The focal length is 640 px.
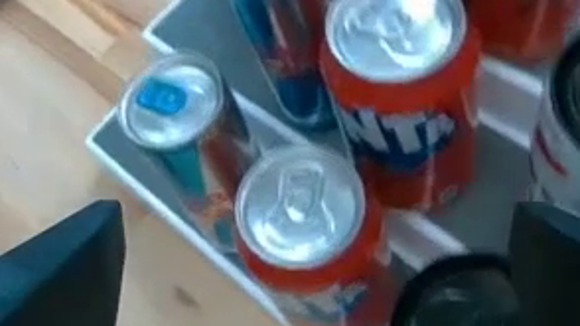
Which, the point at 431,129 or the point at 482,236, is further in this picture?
the point at 482,236

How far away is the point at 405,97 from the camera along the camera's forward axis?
24.6 centimetres

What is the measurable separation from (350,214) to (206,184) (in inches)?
3.34

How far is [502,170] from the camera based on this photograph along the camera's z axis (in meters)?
0.34

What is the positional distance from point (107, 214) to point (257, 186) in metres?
0.18

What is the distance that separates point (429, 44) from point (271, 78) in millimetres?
114

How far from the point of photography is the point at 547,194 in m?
0.21

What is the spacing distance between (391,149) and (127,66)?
326 mm

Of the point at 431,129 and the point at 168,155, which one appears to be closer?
the point at 431,129

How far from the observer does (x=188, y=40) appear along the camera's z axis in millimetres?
433

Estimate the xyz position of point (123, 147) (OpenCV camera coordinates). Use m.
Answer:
(-0.118, -0.011, 0.453)

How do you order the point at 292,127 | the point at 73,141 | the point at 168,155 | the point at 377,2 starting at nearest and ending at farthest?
the point at 377,2
the point at 168,155
the point at 292,127
the point at 73,141

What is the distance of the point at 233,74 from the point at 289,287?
0.603ft

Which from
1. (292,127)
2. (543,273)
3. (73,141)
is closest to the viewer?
(543,273)

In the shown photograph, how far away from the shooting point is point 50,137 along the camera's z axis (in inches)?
20.49

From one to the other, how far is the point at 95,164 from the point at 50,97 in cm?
8.8

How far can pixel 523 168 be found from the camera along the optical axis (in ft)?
1.11

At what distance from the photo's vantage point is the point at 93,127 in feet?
1.69

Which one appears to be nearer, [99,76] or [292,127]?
[292,127]

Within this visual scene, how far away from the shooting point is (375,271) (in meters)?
0.29

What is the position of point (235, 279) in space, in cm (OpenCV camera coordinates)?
(-3.3, 7.0, 39.2)

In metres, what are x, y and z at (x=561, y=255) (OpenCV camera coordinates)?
(0.039, 0.013, 0.094)

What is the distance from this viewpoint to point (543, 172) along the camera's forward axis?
20.7 centimetres
